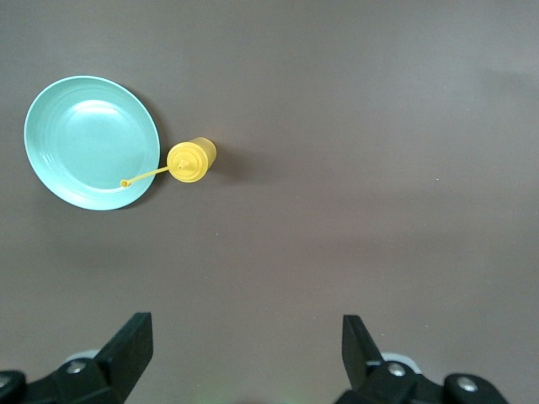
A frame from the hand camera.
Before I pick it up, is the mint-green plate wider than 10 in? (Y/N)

N.

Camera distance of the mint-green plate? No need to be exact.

Roughly 20 in from the viewpoint.

